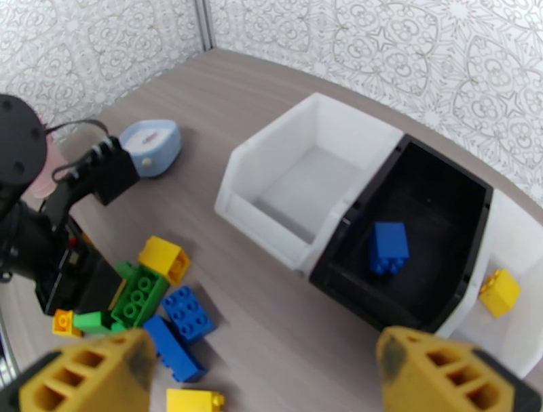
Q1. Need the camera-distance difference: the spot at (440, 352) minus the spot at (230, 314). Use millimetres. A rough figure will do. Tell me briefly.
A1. Roughly -183 mm.

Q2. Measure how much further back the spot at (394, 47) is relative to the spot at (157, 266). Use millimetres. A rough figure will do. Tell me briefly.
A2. About 125 mm.

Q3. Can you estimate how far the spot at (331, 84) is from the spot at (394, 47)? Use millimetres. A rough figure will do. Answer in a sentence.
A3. My estimate is 146 mm.

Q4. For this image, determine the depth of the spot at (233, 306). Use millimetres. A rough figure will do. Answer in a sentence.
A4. It's roughly 258 mm from the lens.

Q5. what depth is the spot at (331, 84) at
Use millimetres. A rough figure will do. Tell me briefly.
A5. 486 mm from the camera.

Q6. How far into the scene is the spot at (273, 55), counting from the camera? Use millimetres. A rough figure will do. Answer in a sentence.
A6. The camera is 575 mm from the spot at (273, 55).

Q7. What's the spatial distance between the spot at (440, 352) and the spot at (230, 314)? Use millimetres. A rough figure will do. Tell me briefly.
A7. Straight line: 212 mm.

